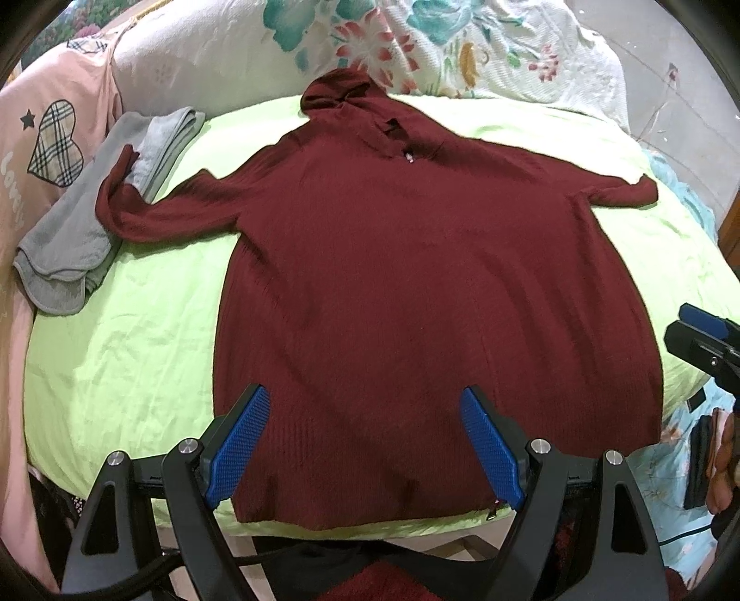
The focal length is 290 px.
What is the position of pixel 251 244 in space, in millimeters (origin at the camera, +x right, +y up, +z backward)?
(-121, 71, -287)

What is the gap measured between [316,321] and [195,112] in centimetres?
61.0

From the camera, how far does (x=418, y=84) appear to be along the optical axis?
489 millimetres

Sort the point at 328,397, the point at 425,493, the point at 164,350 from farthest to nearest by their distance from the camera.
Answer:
the point at 164,350, the point at 328,397, the point at 425,493

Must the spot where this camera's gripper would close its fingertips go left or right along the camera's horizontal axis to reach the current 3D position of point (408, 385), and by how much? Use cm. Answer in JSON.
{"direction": "right", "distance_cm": 3.2}

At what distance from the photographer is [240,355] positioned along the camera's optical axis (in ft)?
0.698

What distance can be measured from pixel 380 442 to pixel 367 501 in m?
0.043

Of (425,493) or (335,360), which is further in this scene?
(335,360)

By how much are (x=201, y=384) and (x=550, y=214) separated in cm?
44.1

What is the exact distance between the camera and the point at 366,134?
0.369 metres

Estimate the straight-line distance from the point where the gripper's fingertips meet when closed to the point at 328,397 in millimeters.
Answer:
74

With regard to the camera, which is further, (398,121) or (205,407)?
(398,121)

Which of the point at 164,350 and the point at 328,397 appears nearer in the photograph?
the point at 328,397

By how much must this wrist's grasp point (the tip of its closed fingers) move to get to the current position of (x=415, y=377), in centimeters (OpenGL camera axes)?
(3.7, -1.3, -7.0)

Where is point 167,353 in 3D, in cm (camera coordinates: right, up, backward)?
(-20.1, -4.3, -24.1)

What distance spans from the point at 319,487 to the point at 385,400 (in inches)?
3.00

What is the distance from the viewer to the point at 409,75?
0.470m

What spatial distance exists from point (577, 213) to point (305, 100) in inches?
19.80

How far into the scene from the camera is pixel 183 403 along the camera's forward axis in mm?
216

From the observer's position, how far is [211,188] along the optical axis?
1.125 ft

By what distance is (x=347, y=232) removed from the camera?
0.285 metres

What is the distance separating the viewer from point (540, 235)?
27.9cm

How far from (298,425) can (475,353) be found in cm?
14.1

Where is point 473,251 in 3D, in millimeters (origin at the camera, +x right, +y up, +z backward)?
(108, 59, -266)

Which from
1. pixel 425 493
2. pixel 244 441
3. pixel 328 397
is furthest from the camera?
pixel 328 397

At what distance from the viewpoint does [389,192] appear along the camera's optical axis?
322mm

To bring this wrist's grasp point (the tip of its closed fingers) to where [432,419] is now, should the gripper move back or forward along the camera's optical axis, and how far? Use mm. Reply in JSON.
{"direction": "forward", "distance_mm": 52}
